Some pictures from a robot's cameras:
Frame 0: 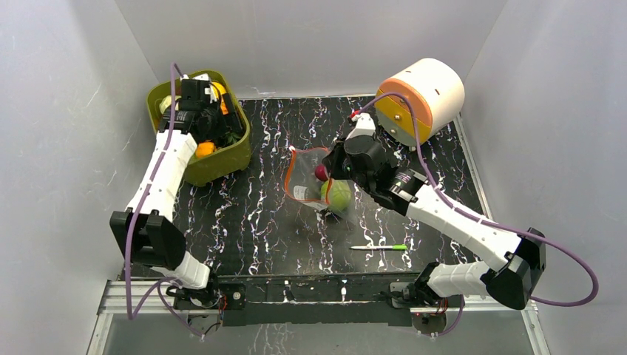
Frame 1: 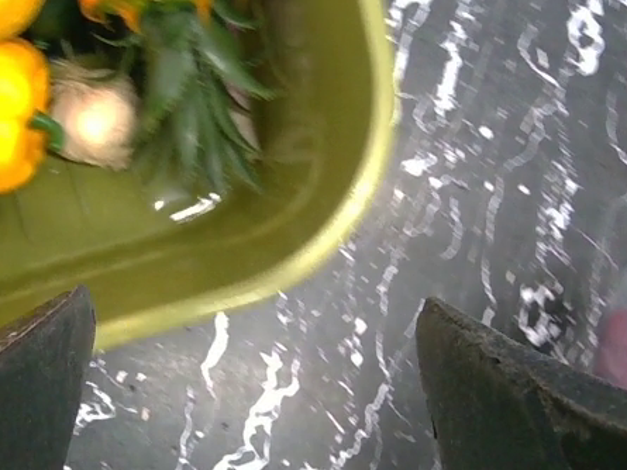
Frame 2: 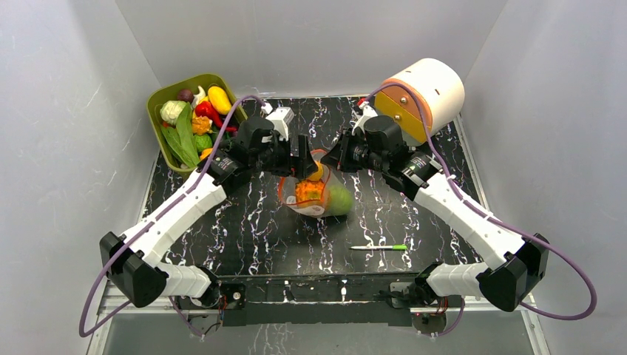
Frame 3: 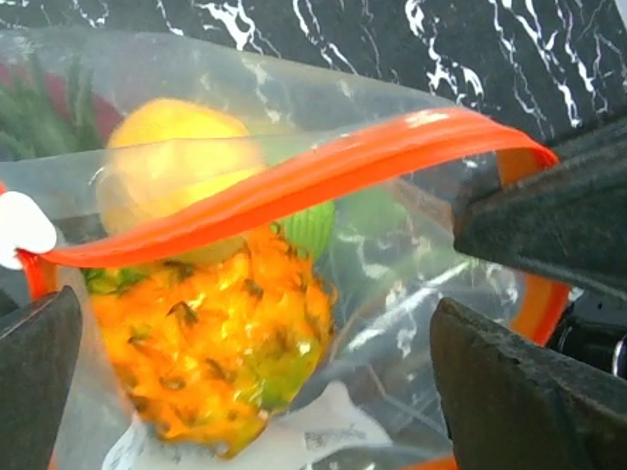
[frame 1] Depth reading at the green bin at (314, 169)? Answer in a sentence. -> The distance from the camera to the green bin at (314, 169) is 247 millimeters.
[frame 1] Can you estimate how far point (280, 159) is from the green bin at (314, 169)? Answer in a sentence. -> The distance from the green bin at (314, 169) to point (280, 159) is 43 millimeters.
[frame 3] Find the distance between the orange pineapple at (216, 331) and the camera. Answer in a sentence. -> From where the picture was taken, the orange pineapple at (216, 331) is about 220 millimeters away.
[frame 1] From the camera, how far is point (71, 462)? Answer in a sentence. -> Relative to the camera, point (71, 462) sits at a depth of 359 millimeters.
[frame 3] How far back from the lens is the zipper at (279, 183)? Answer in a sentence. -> The z-distance from the camera to the zipper at (279, 183) is 127 millimeters.
